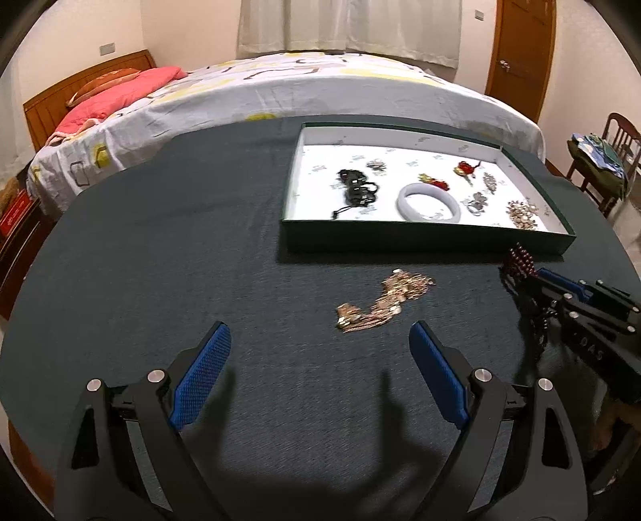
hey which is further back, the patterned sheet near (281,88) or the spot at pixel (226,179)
patterned sheet near (281,88)
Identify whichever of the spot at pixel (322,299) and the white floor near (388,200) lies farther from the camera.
white floor near (388,200)
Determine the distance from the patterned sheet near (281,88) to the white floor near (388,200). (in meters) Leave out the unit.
0.427
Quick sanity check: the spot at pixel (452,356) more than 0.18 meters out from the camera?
no
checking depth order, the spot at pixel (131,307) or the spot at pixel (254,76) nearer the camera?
spot at pixel (131,307)
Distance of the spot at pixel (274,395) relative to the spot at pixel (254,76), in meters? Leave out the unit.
0.748
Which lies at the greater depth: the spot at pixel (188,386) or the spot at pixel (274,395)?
spot at pixel (274,395)
